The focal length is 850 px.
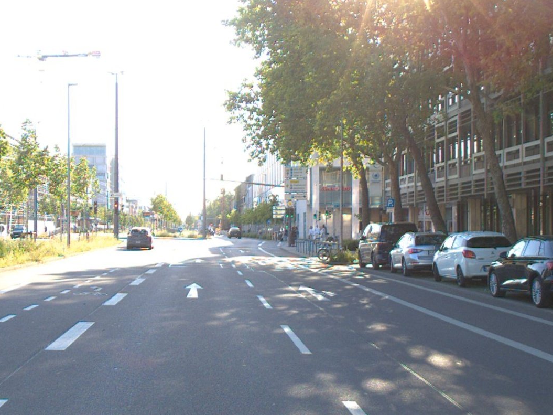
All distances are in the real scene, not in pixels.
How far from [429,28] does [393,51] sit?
1974mm

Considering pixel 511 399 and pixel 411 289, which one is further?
pixel 411 289

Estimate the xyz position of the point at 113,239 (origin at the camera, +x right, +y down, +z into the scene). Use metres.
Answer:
(-12.68, 2.36, 65.22)

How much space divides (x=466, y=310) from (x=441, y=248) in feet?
31.1

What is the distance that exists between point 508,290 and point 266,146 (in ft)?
102

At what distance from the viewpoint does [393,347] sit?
11.2 metres

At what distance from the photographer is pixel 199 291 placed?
20.0 metres

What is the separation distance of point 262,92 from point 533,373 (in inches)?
1452

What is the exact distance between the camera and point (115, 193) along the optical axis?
74.1 m

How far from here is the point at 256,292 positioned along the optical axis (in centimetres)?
1985

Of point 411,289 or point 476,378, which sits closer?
point 476,378

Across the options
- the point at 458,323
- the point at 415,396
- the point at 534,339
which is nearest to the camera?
the point at 415,396

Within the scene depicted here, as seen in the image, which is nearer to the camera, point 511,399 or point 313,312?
point 511,399

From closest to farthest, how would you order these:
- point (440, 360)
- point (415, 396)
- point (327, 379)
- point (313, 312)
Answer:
point (415, 396) < point (327, 379) < point (440, 360) < point (313, 312)

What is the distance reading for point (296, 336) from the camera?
12072 millimetres

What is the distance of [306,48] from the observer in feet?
106

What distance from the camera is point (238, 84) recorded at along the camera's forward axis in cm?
5270

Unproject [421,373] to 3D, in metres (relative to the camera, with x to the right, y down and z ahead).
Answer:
(1.54, 1.70, 9.20)

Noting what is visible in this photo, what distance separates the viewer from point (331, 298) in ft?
61.5

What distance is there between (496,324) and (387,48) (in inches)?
630

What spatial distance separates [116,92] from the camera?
74410 mm

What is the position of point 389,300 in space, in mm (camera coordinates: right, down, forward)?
(2473, 1946, 18797)

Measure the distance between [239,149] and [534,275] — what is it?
1402 inches
